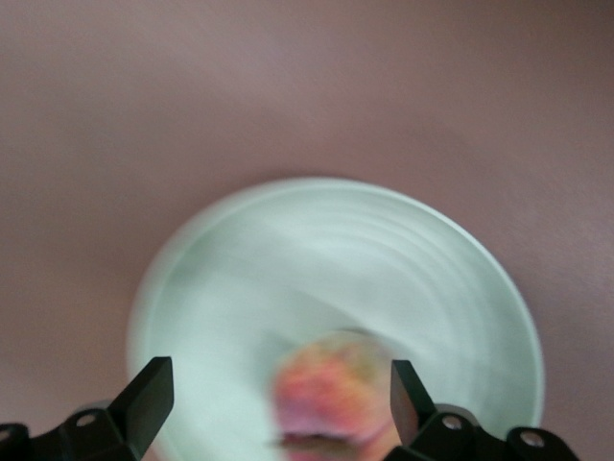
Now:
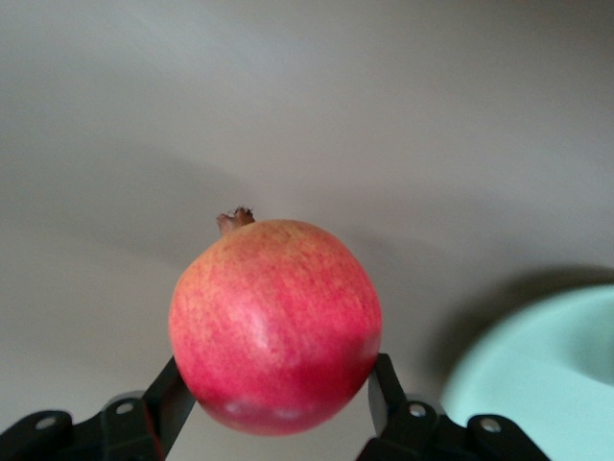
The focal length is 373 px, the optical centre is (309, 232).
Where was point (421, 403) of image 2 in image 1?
on the gripper
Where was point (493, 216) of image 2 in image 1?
[222, 104]
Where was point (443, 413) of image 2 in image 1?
on the gripper
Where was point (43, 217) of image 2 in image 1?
out of view
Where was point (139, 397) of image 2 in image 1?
on the gripper
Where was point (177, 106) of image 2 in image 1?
out of view
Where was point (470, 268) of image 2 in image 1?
[198, 168]
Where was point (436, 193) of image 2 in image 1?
[159, 69]
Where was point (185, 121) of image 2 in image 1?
out of view
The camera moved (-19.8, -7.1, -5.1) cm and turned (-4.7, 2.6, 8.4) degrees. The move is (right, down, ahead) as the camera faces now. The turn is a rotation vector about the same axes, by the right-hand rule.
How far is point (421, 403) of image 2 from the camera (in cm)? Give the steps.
In image 1: it moves with the camera, so can't triangulate
Depth ~ 11.1 cm
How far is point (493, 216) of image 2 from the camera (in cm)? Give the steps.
In image 1: (222, 104)
Lens distortion: small
Without the rotation = (222, 104) rotated by (4.7, -2.6, -8.4) degrees = (180, 83)
Parallax in x = 180 - 493 = -313 px
Pixels from centre = 180 - 309 = -129 px
Depth = (focal length * move right - pixels from centre * move ahead) / parallax = (373 * (-19.8) - (-129) * (-5.1)) / (-313) = (-7385.4 - 657.9) / (-313) = -8043.3 / (-313) = 25.7 cm
